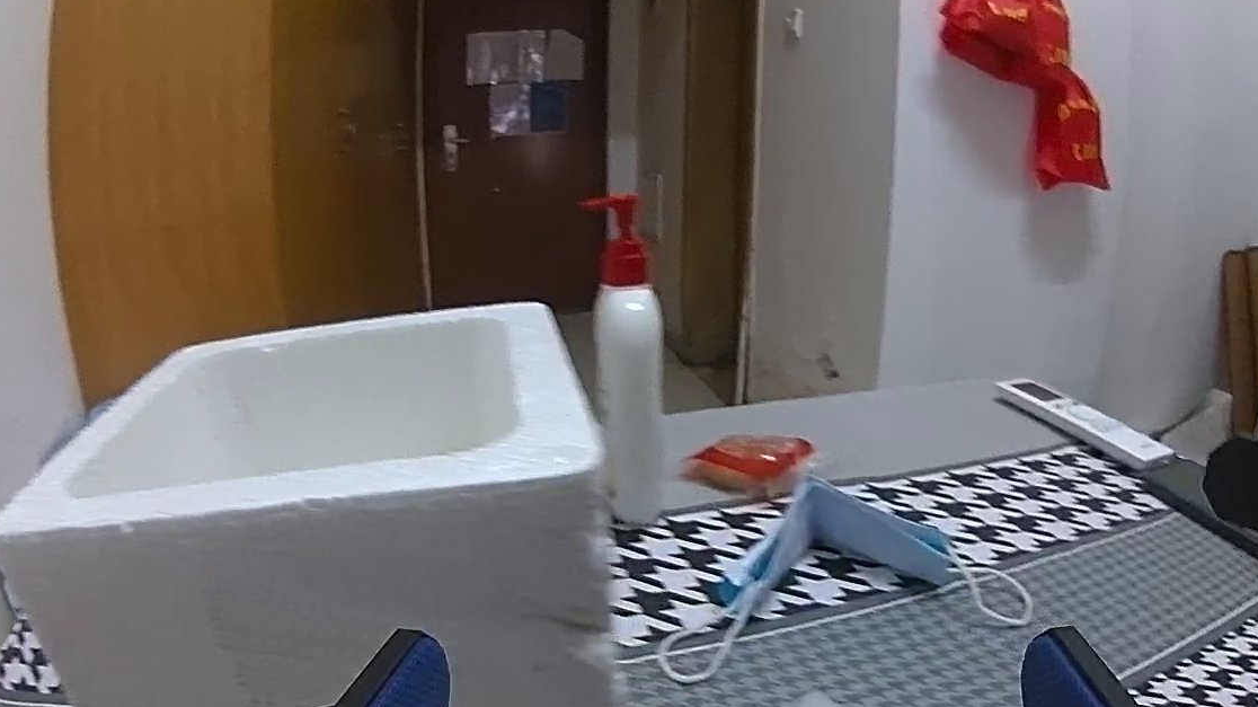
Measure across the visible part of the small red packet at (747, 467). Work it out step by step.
Actual size ≈ 8.5 cm
Endpoints: (683, 466), (805, 469)
Apparent size = √((805 − 683)² + (469 − 466)²) = 122 px
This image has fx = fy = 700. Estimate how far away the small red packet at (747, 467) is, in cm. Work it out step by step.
Distance from the camera = focal length × actual size / apparent size = 700 × 8.5 / 122 = 48.8 cm
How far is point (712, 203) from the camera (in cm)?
276.2
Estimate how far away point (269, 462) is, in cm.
26.2
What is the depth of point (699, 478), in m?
0.486
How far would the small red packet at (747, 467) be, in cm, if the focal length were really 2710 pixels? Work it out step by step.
Distance from the camera = focal length × actual size / apparent size = 2710 × 8.5 / 122 = 188.8 cm
